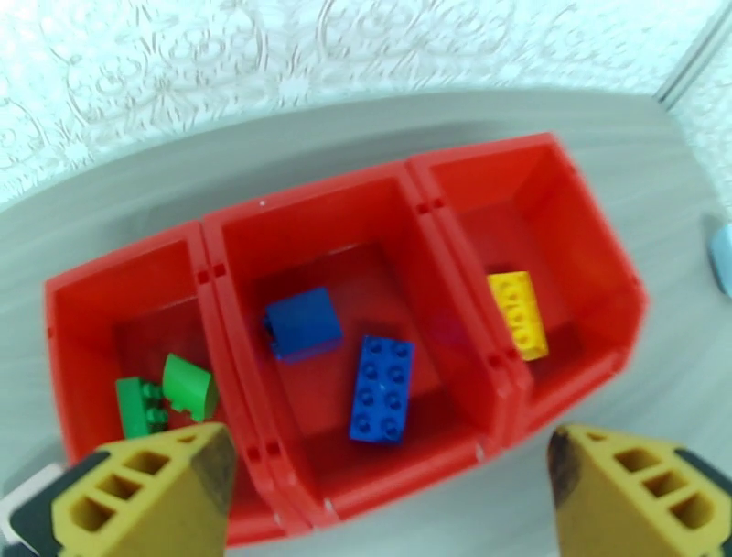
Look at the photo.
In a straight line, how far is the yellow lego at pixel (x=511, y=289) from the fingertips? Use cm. Close to 20 centimetres.
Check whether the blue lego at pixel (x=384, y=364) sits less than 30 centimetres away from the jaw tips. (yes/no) Yes
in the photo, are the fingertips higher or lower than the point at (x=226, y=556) In the photo, the fingertips appear higher than the point at (x=226, y=556).
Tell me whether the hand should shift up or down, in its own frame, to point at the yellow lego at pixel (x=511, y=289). It's down.
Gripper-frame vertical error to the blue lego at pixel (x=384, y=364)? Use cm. The gripper should go 7 centimetres down.
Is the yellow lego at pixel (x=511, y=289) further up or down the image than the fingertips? In the image, the yellow lego at pixel (x=511, y=289) appears further up.
